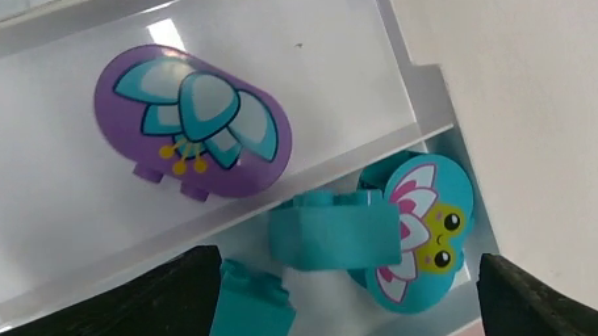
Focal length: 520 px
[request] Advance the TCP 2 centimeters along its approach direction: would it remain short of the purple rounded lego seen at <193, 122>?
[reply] yes
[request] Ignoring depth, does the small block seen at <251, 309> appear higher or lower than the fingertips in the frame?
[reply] lower
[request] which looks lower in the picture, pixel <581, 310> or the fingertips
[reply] pixel <581, 310>
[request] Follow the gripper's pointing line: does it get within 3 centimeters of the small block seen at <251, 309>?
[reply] no
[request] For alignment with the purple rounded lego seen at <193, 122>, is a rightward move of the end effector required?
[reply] no
